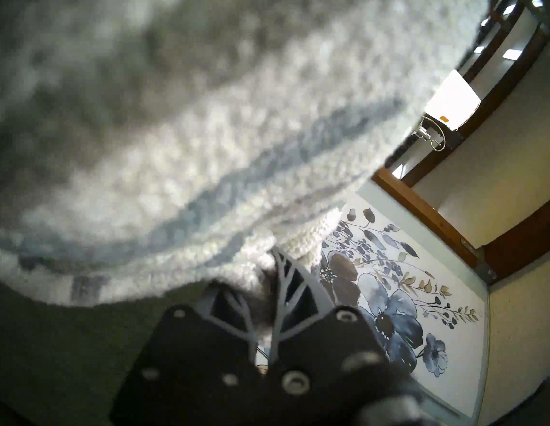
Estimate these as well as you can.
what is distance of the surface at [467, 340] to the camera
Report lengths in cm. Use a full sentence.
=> The surface at [467, 340] appears at a camera distance of 114.4 centimeters.
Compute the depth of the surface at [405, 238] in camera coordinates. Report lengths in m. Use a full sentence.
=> Relative to the camera, the surface at [405, 238] sits at a depth of 1.426 meters.
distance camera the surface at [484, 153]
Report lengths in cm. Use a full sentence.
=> The range from the camera to the surface at [484, 153] is 300.2 centimeters.
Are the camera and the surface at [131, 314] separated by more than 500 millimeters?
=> No
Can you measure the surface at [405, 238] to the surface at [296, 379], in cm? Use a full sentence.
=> The actual distance between the surface at [405, 238] and the surface at [296, 379] is close to 159.5 centimeters.
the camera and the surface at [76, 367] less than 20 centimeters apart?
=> No
